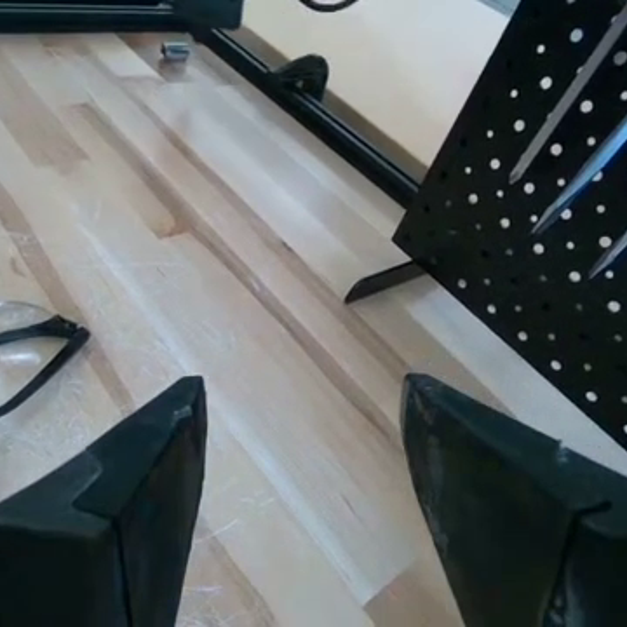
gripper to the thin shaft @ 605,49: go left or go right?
Right.
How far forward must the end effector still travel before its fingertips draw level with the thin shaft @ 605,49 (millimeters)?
About 208 mm.
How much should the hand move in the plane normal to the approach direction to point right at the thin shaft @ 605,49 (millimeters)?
Right: 164 mm, up: 79 mm.
